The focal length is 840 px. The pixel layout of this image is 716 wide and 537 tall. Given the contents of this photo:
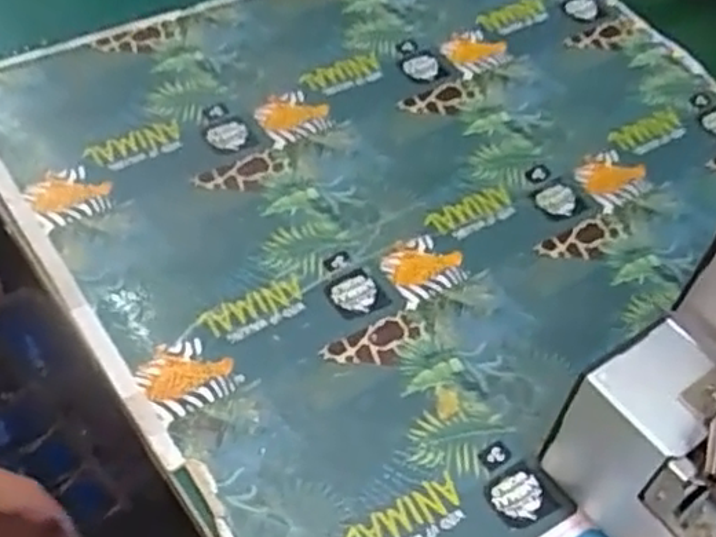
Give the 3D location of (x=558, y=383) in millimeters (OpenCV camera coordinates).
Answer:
(104, 61, 428)

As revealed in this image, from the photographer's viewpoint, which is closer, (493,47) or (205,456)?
(205,456)

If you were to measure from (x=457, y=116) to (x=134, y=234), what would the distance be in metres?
0.224

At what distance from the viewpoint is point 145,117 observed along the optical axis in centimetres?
54.4

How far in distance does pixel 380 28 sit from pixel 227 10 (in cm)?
10.7

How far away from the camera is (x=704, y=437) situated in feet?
1.037

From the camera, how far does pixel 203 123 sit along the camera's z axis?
0.546 m

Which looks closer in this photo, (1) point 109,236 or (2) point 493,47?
(1) point 109,236

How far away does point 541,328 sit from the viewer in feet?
1.477

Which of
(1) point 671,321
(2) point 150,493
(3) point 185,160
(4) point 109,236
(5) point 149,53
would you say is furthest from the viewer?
(2) point 150,493

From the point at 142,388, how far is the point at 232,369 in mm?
44

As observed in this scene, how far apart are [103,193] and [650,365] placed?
316mm

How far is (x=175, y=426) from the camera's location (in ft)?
1.302

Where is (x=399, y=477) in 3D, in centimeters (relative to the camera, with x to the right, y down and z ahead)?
(2.0, 9.9, 38.6)

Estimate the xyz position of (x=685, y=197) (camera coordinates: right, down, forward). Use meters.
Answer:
(0.202, -0.041, 0.523)

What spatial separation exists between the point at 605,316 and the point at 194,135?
0.890ft

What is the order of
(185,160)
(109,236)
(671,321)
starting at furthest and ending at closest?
(185,160) > (109,236) > (671,321)

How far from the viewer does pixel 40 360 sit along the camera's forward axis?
1.055 meters

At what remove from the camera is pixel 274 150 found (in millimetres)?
532

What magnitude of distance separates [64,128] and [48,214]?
7.4 cm

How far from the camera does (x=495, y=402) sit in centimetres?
41.8

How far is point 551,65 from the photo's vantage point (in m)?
0.610

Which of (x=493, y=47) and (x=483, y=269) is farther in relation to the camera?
(x=493, y=47)
